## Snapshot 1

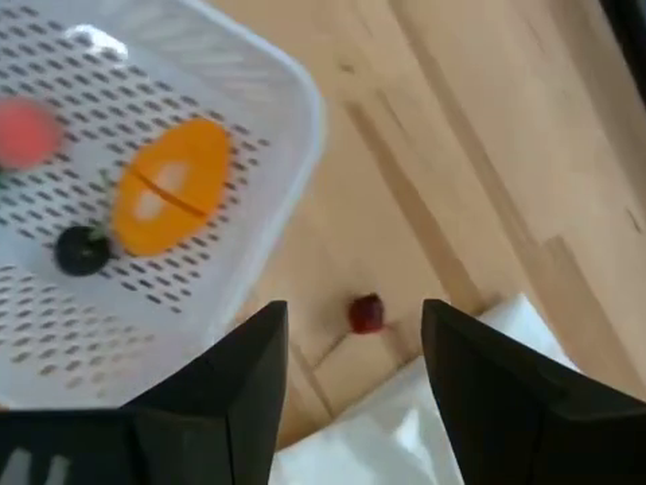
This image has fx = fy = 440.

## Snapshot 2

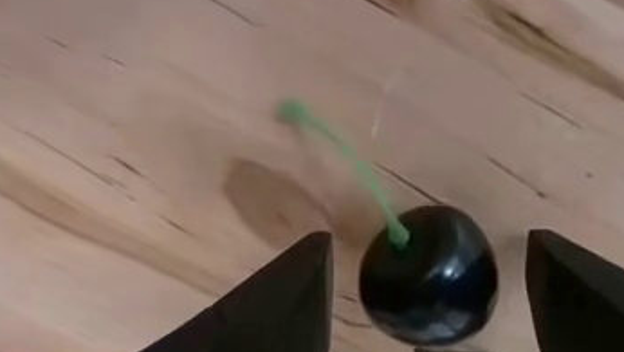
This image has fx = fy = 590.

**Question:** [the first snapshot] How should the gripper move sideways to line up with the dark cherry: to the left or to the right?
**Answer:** Left.

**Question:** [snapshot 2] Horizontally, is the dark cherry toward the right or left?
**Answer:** Right.

